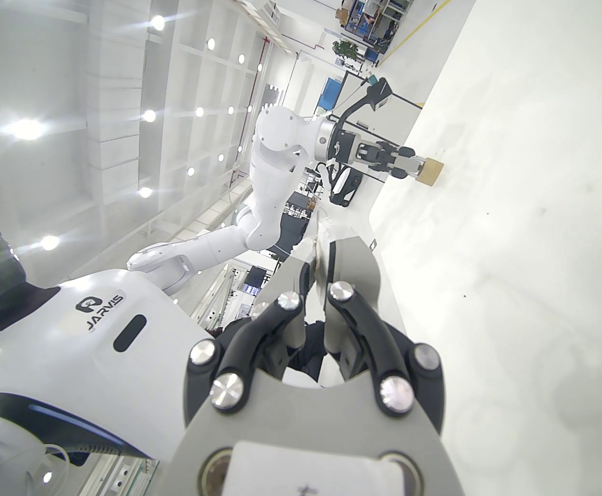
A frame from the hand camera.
[request] Give the 3D distance separating point 148,373 and point 516,418.
[reply] It comes to 0.47 metres.
[request] Please tell me the depth of point 492,122 as seen from the camera.
[reply] I'd estimate 0.30 metres.
[request] Find the distance between point 148,373 and the camera.
[reply] Point 148,373 sits about 0.38 metres away.
[request] Give me the range from the camera to point 141,283.
[reply] Somewhere near 0.46 metres.
[request] What's the z-distance of point 296,296 from the camera?
[reply] Depth: 0.09 metres.
[request] depth from camera for point 547,39
[reply] Somewhere near 0.23 metres.
[request] How far is point 127,363 from point 492,122?
[reply] Close to 0.66 metres.
[request] What depth does the camera see point 516,418 at?
[reply] Roughly 0.17 metres from the viewpoint.
